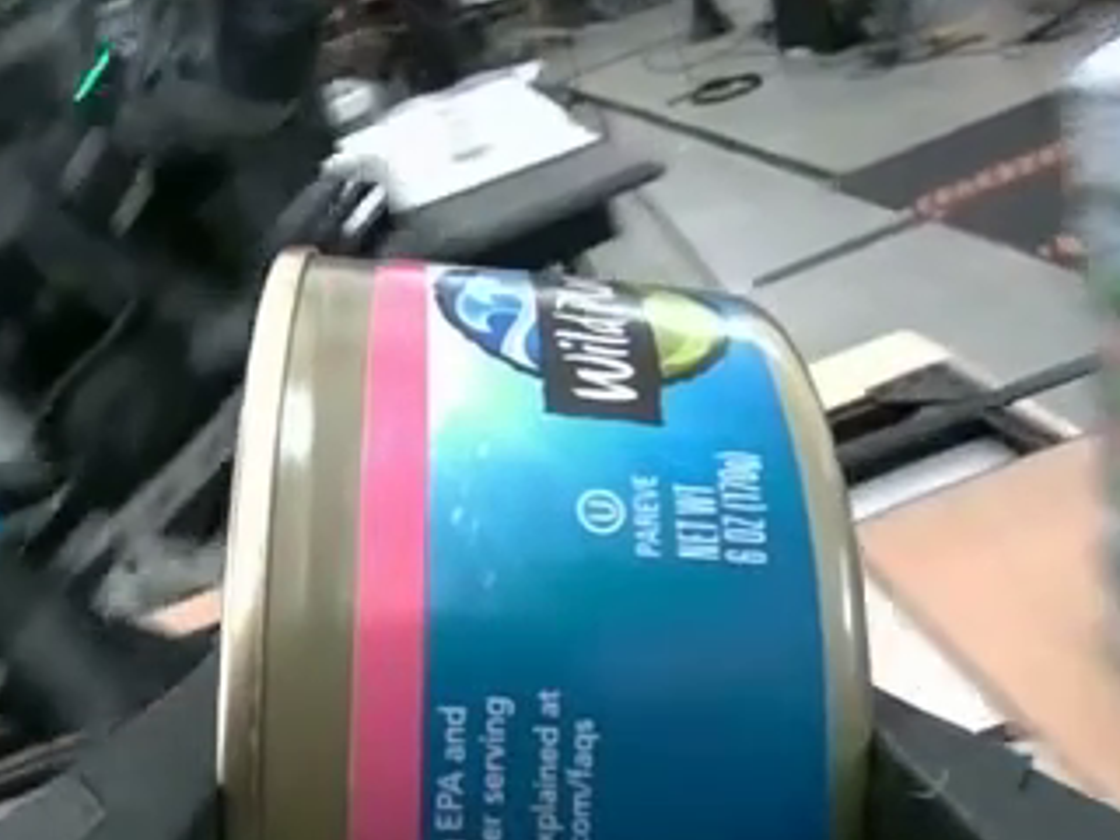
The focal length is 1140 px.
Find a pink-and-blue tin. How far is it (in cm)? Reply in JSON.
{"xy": [547, 687], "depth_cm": 7.9}
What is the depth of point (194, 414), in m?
0.301
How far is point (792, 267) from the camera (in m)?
3.300
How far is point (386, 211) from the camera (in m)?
0.299
